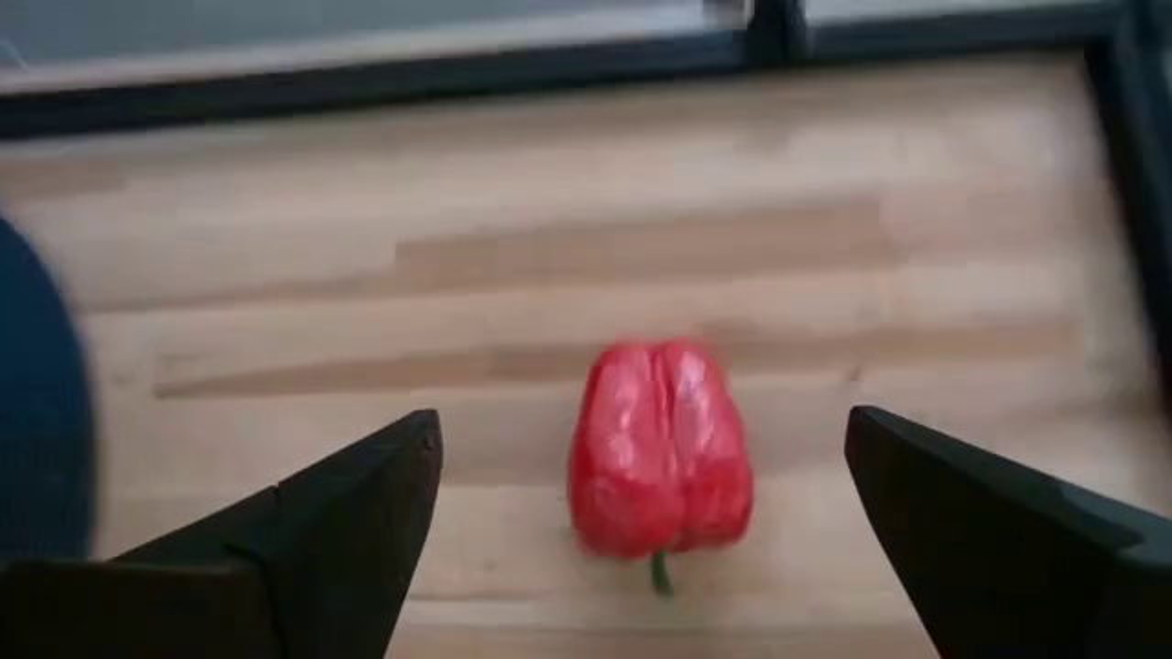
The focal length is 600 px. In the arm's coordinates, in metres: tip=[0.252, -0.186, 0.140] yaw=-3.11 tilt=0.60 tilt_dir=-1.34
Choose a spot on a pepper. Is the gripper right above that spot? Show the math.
Pepper: pixel (661, 449)
Spot straight below the gripper: (666, 447)
Gap right in the picture: about -0.002 m
Gap up in the picture: about -0.001 m
Picture right, in the arm's axes = (cos(yaw), sin(yaw)) = (cos(-3.11), sin(-3.11)) = (-1.000, -0.032)
Picture up, in the arm's axes = (-sin(yaw), cos(yaw)) = (0.032, -1.000)
Move = gap right * picture right + gap up * picture up = -0.002 * (-1.000, -0.032) + (-0.001) * (0.032, -1.000) = (0.002, 0.001) m
Goal = tip + move = (0.252, -0.186) + (0.002, 0.001) = (0.254, -0.185) m
Distance to move = sqrt(0.002^2 + 0.001^2) = 0.002 m
Lined up (within 0.02 m)? 0.002 < 0.02, so yes
